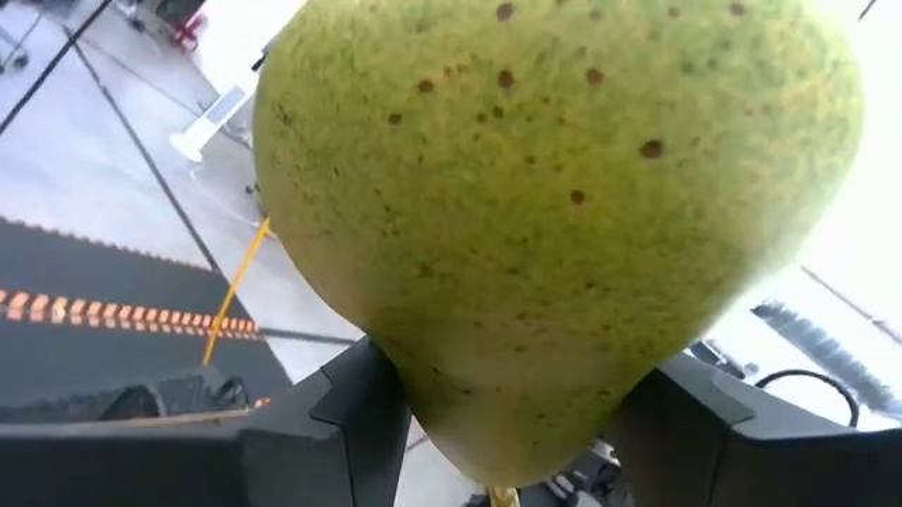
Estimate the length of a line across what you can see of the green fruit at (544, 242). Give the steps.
Actual size ≈ 6.5 cm
Endpoints: (283, 242), (801, 242)
Apparent size = 801 − 283 = 518 px
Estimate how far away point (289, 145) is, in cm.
5.5
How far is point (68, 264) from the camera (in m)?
1.905
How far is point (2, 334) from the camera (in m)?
1.437
